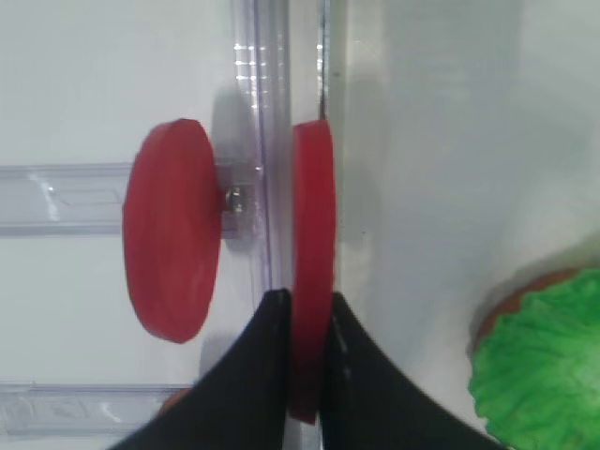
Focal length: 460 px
**From the viewpoint of this shot, is point 198,428 under 15 cm away?**
yes

**please estimate depth for the red tomato slice at 313,234
Answer in cm.**
8.9 cm

**Looking at this photo, what's the depth of point 410,377? Answer in cm.**
24.5 cm

**Point 159,210 is how far from the camera? Answer in cm.**
13.6 cm

**Find the distance between point 31,45 and the camera. Answer in cm.**
19.3 cm

